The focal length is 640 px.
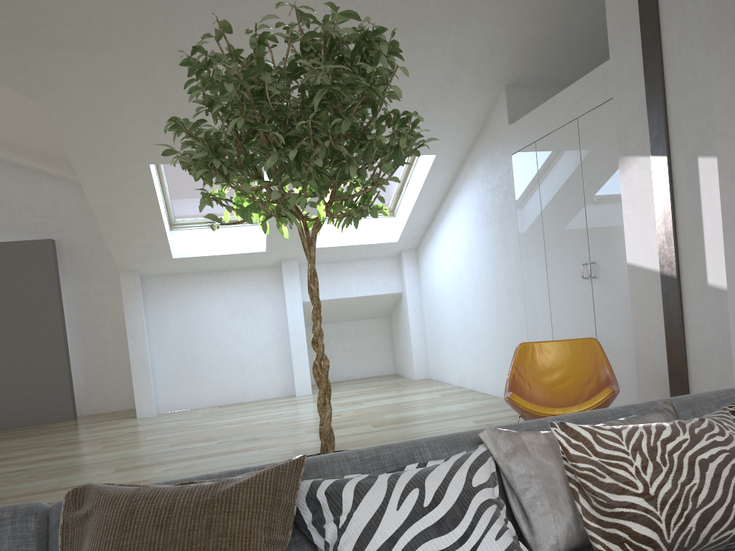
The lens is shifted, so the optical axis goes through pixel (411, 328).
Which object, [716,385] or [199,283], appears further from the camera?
[199,283]

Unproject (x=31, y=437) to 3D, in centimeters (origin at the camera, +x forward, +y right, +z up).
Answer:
(684, -408, -117)

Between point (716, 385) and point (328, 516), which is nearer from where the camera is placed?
point (328, 516)

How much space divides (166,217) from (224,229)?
703 millimetres

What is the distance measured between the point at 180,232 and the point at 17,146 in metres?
1.80

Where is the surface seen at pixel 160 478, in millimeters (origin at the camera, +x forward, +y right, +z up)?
(4458, -1758, -1049)

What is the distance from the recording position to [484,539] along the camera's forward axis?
4.64ft

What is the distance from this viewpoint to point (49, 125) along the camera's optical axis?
5.35 metres

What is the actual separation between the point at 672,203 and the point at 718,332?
75 centimetres

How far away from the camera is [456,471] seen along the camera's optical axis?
1.56 metres

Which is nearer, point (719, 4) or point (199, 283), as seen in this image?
point (719, 4)

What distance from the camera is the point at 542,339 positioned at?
544 cm

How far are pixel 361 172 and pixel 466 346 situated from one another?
513 centimetres

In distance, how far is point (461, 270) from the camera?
6997 millimetres

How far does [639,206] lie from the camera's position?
3.79 m

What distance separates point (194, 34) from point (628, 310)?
351cm

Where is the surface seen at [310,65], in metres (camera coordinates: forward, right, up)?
(1.73, -0.27, 0.71)

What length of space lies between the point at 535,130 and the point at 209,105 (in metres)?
3.71

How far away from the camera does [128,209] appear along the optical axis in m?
6.22

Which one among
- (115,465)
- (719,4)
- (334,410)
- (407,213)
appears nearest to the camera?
(719,4)

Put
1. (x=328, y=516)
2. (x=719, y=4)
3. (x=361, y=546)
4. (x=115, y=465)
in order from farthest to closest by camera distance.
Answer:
(x=115, y=465) → (x=719, y=4) → (x=328, y=516) → (x=361, y=546)

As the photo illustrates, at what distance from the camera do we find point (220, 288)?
7.85m

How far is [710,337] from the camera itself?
335 centimetres
